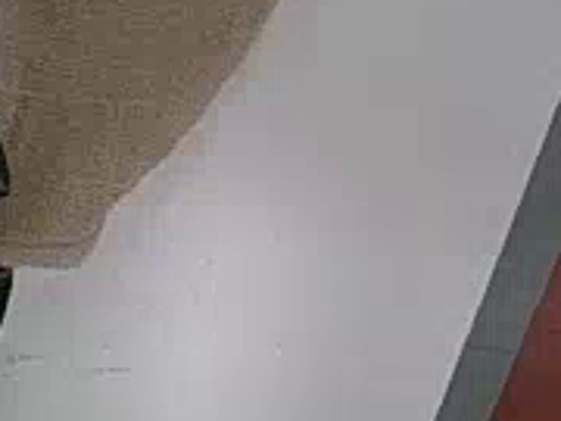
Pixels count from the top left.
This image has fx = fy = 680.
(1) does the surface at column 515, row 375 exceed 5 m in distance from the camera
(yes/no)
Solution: no
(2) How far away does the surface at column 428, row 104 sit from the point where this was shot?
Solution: approx. 0.404 m
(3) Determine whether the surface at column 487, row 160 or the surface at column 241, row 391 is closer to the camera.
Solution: the surface at column 241, row 391
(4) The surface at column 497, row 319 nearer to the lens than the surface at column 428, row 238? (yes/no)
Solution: no
